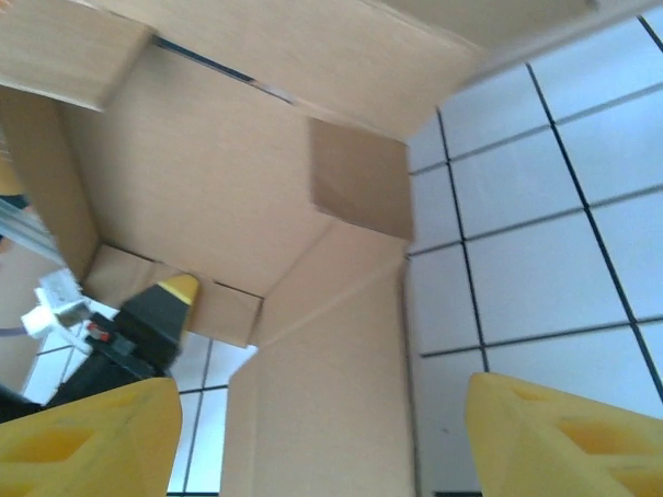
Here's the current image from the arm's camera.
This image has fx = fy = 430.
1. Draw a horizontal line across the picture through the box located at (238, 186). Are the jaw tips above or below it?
Below.
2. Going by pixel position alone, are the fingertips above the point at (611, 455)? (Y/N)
Y.
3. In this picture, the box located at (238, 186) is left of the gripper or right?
Left.
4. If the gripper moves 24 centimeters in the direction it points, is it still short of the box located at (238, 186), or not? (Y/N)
N.
